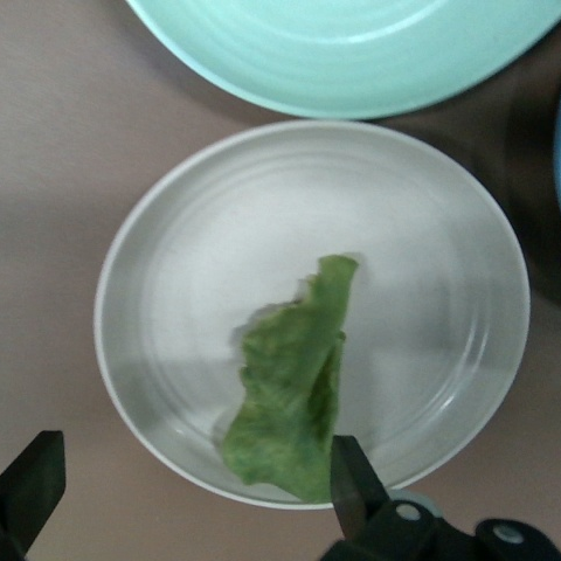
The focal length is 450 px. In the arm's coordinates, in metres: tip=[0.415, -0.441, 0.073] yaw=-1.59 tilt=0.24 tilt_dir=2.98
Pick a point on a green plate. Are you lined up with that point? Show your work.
Green plate: pixel (353, 47)
Where the gripper would land: (212, 355)
Gap right in the image: about 0.062 m
Gap up in the image: about 0.143 m
Image right, in the arm's axes = (cos(yaw), sin(yaw)) = (cos(-1.59), sin(-1.59)) = (-0.019, -1.000)
Image up, in the arm's axes = (-sin(yaw), cos(yaw)) = (1.000, -0.019)
Move = gap right * image right + gap up * image up = 0.062 * (-0.019, -1.000) + 0.143 * (1.000, -0.019) = (0.142, -0.065) m
Target = tip + move = (0.415, -0.441) + (0.142, -0.065) = (0.557, -0.506) m
Length of the move = sqrt(0.142^2 + (-0.065)^2) = 0.156 m
Lined up (within 0.02 m)? 0.156 >= 0.02, so no
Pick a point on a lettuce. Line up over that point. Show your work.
Lettuce: pixel (293, 386)
Where the gripper would land: (212, 355)
Gap right in the image: about 0.039 m
Gap up in the image: about 0.005 m (measured parallel to the ground, though from here the point appears below the landing spot)
Image right, in the arm's axes = (cos(yaw), sin(yaw)) = (cos(-1.59), sin(-1.59)) = (-0.019, -1.000)
Image up, in the arm's axes = (-sin(yaw), cos(yaw)) = (1.000, -0.019)
Move = gap right * image right + gap up * image up = 0.039 * (-0.019, -1.000) + 0.005 * (1.000, -0.019) = (0.004, -0.039) m
Target = tip + move = (0.415, -0.441) + (0.004, -0.039) = (0.419, -0.480) m
Length of the move = sqrt(0.004^2 + (-0.039)^2) = 0.039 m
Lined up before moving (within 0.02 m)? 0.039 >= 0.02, so no
